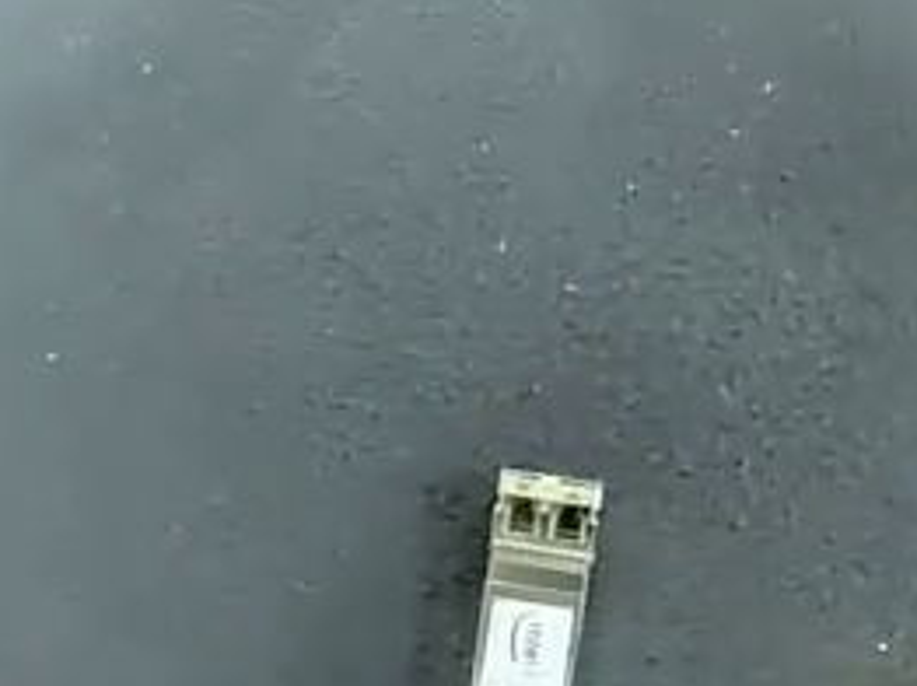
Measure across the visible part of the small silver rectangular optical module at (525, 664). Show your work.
True span ≈ 1.4 cm
Endpoints: (475, 658), (572, 671)
Span in the image = √((572 − 475)² + (671 − 658)²) = 98 px
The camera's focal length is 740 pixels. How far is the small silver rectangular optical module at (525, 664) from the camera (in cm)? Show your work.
Depth = focal length × true span / span in the image = 740 × 1.4 / 98 = 10.6 cm
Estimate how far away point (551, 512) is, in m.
0.101
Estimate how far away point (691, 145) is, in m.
0.109
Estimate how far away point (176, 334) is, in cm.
11.0
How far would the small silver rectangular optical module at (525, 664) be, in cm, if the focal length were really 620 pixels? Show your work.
Depth = focal length × true span / span in the image = 620 × 1.4 / 98 = 8.9 cm
